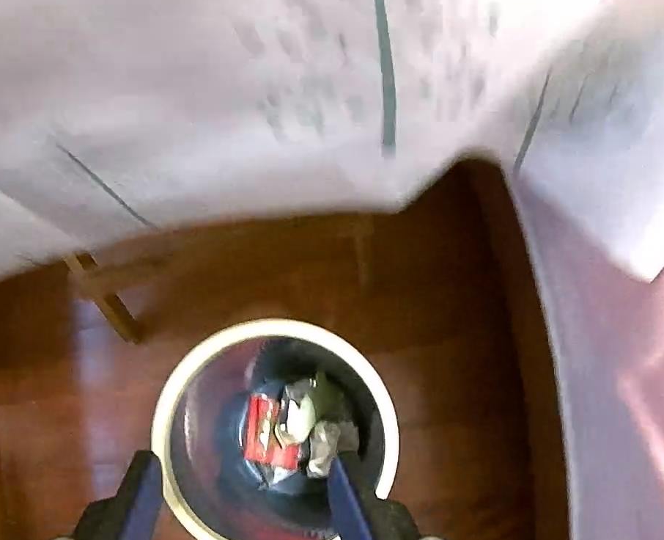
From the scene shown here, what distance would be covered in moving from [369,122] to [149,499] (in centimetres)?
14.3

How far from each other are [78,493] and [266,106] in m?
0.738

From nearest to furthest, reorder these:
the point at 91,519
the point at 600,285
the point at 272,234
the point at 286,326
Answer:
the point at 91,519 < the point at 600,285 < the point at 286,326 < the point at 272,234

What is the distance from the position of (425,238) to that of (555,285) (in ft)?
1.147

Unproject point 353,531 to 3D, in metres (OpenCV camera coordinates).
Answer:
(0.007, 0.055, 0.084)

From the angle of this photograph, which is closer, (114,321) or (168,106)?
(168,106)

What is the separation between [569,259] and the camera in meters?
0.320

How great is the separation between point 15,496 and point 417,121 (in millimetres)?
868

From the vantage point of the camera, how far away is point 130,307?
2.242ft

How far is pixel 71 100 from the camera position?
4.47 inches

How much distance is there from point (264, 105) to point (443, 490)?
613mm

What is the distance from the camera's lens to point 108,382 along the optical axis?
2.131ft

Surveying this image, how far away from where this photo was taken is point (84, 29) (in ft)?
0.300

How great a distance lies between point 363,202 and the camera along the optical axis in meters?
0.225

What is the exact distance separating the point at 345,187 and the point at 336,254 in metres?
0.489

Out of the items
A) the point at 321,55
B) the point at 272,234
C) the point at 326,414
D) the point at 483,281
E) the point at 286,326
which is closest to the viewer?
the point at 321,55

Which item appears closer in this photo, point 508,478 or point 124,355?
point 508,478

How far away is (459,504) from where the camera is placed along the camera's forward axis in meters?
0.584

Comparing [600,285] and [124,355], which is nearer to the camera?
[600,285]

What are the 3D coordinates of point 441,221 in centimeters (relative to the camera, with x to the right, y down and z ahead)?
(17.7, -8.0, 70.8)

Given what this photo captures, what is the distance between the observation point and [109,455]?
0.616 meters

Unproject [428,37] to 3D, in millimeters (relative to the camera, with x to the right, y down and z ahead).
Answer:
(32, -72, 125)

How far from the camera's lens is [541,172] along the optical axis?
0.219 metres
